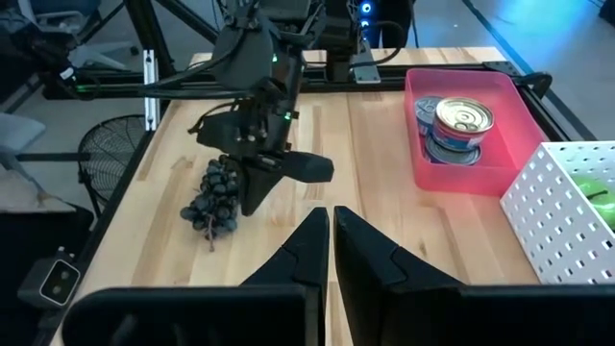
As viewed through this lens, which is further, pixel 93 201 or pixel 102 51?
pixel 102 51

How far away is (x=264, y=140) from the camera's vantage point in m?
0.348

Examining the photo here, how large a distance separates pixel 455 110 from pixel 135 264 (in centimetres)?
51.6

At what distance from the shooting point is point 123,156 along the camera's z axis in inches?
43.28

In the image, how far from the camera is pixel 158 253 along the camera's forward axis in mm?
422

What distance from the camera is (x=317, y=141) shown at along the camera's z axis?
1.851ft

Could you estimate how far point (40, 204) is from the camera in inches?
28.46

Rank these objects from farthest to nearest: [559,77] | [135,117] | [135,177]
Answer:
[559,77]
[135,117]
[135,177]

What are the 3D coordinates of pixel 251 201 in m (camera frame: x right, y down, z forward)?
(-0.069, 0.039, 0.397)

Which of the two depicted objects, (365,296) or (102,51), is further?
(102,51)

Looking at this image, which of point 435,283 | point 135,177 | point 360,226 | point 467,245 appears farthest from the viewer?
point 135,177

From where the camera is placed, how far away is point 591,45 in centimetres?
248.8

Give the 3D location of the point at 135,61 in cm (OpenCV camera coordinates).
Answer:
(-133.2, -85.6, 243.5)

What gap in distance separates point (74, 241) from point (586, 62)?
10.646 ft

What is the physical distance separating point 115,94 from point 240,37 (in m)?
0.521

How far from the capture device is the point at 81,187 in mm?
1567

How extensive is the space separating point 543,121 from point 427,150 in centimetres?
25.9

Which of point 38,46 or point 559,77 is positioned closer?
point 38,46

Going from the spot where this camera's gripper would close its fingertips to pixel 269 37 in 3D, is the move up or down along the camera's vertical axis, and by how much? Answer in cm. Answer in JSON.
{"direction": "up", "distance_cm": 14.0}

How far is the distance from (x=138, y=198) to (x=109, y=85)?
360 millimetres

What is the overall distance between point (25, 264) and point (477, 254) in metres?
0.814

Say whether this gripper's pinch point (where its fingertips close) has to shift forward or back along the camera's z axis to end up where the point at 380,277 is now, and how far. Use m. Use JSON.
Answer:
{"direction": "back", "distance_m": 0.047}

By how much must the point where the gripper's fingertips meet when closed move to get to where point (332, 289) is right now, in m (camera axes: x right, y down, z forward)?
(0.023, 0.128, 0.274)

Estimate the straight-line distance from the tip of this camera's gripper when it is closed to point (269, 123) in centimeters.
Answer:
25.5

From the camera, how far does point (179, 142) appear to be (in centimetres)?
57.1

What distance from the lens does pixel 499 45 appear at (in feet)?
8.377

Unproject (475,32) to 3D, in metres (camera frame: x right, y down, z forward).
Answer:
(1.504, -1.224, 2.749)
